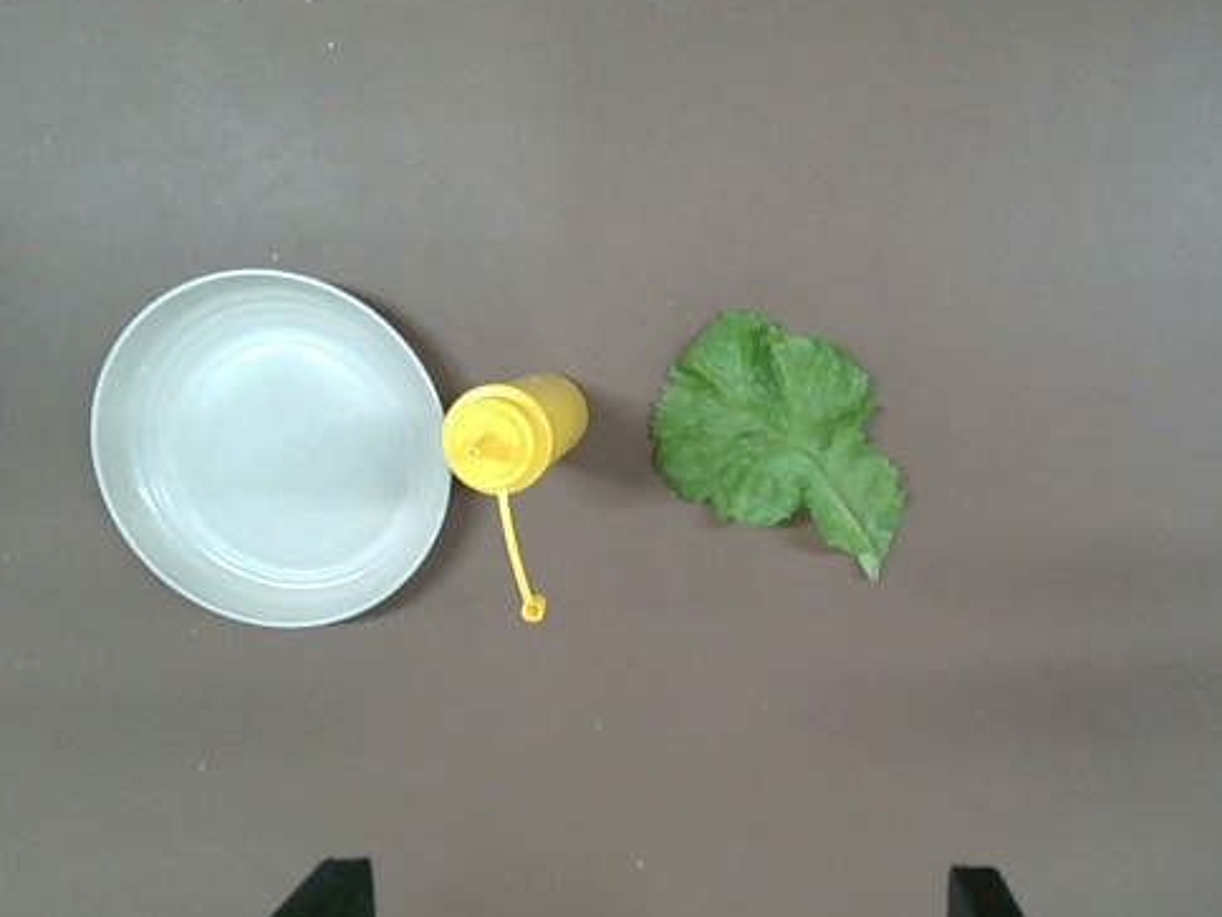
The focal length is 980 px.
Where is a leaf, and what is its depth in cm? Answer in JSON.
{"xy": [763, 413], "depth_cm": 54.6}
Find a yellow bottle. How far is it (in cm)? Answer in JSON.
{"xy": [506, 428], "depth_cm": 40.6}
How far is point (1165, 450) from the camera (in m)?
0.56
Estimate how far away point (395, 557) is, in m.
0.56
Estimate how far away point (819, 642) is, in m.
0.58
